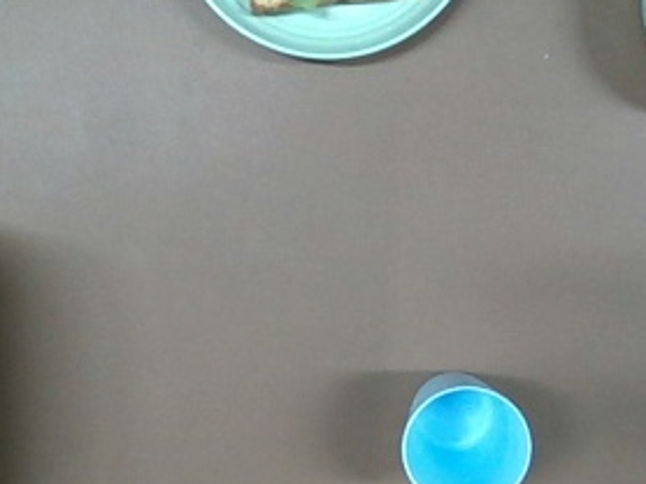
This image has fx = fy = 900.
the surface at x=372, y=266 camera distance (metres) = 0.61
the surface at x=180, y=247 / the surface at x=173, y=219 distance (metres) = 0.02
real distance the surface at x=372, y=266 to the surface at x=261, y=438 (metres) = 0.14
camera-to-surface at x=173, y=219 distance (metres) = 0.61
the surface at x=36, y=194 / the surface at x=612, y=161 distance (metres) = 0.39
